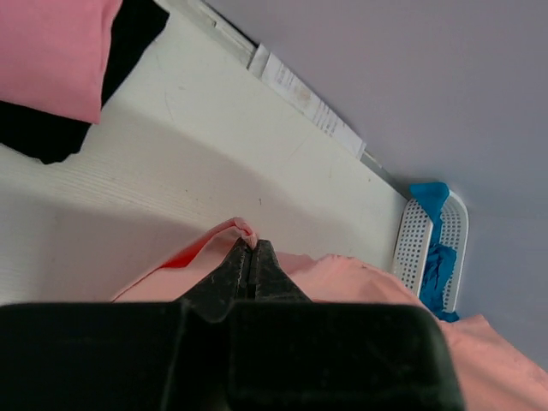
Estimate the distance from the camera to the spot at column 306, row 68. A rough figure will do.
0.54 m.
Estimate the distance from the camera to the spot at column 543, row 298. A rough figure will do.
0.76 m.
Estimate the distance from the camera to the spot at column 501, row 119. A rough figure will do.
0.51 m.
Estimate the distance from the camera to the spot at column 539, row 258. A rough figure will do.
0.79 m.
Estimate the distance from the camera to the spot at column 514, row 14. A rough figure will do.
0.34 m.
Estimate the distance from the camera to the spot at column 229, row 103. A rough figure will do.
0.47 m.
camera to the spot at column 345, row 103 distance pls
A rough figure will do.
0.59 m.
